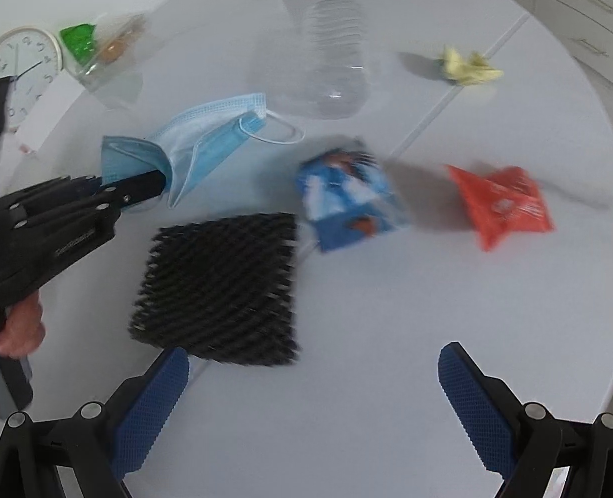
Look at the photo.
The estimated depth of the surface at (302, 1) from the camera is 13.3 in.
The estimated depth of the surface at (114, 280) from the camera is 9.9 in.
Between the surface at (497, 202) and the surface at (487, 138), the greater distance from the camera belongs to the surface at (487, 138).
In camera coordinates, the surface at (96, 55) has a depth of 17.9 in.
